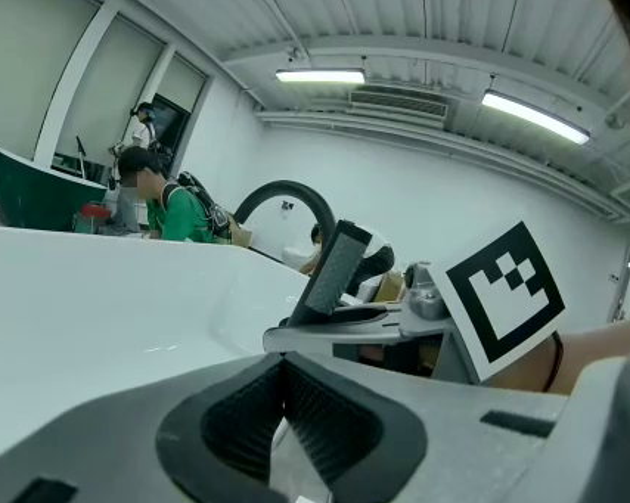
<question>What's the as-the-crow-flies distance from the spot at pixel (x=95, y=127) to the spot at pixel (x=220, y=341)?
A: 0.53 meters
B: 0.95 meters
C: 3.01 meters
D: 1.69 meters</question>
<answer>C</answer>
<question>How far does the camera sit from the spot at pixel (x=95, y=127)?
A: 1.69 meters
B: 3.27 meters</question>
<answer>A</answer>
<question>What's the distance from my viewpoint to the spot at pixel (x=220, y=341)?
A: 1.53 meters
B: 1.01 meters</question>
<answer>B</answer>
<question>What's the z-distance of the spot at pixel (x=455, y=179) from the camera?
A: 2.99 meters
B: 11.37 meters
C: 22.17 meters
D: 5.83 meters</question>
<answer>A</answer>
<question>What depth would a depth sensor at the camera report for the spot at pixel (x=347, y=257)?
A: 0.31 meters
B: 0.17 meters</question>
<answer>B</answer>
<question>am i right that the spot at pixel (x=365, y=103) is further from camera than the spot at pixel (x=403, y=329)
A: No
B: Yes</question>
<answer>B</answer>
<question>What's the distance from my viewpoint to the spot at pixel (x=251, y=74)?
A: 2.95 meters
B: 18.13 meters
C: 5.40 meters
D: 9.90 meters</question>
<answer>A</answer>
